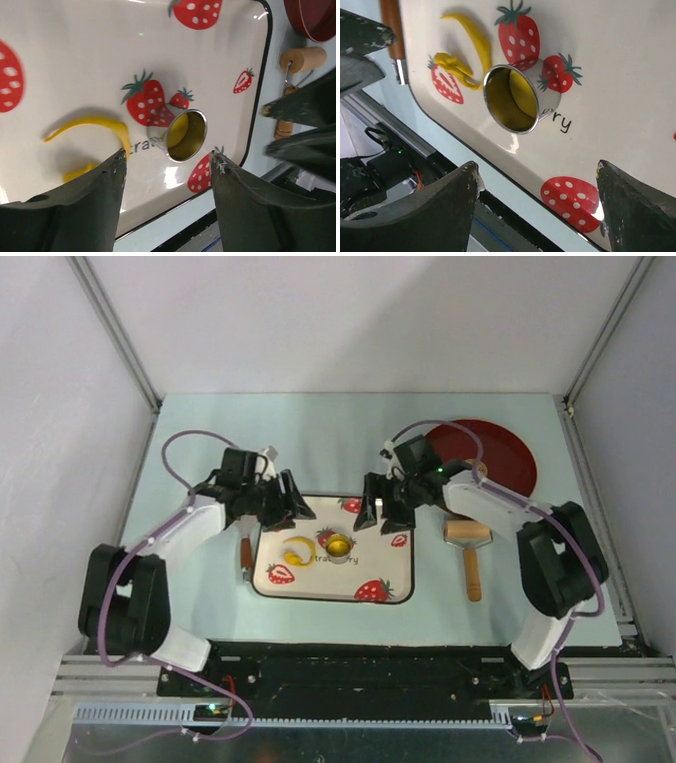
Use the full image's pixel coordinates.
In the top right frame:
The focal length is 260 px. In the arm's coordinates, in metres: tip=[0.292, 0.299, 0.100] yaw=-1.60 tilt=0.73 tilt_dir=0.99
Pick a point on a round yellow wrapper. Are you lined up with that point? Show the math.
Round yellow wrapper: pixel (525, 93)
Where the gripper would land if lowered straight down: (603, 113)
Gap right in the picture: about -0.074 m
Gap up in the picture: about 0.002 m
Picture right, in the arm's axes = (cos(yaw), sin(yaw)) = (cos(-1.60), sin(-1.60)) = (-0.029, -1.000)
Picture up, in the arm's axes = (-sin(yaw), cos(yaw)) = (1.000, -0.029)
Move = gap right * picture right + gap up * picture up = -0.074 * (-0.029, -1.000) + 0.002 * (1.000, -0.029) = (0.004, 0.074) m
New position = tip + move = (0.292, 0.299) + (0.004, 0.074) = (0.296, 0.373) m
Distance to move = sqrt(0.004^2 + 0.074^2) = 0.074 m
Lined up (within 0.02 m)? 0.074 >= 0.02, so no
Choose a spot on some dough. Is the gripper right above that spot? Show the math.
Dough: pixel (481, 45)
Where the gripper would land if lowered straight down: (603, 113)
Gap right in the picture: about -0.122 m
Gap up in the picture: about 0.040 m
Picture right, in the arm's axes = (cos(yaw), sin(yaw)) = (cos(-1.60), sin(-1.60)) = (-0.029, -1.000)
Picture up, in the arm's axes = (-sin(yaw), cos(yaw)) = (1.000, -0.029)
Move = gap right * picture right + gap up * picture up = -0.122 * (-0.029, -1.000) + 0.040 * (1.000, -0.029) = (0.044, 0.121) m
New position = tip + move = (0.292, 0.299) + (0.044, 0.121) = (0.336, 0.420) m
Distance to move = sqrt(0.044^2 + 0.121^2) = 0.129 m
Lined up (within 0.02 m)? 0.129 >= 0.02, so no
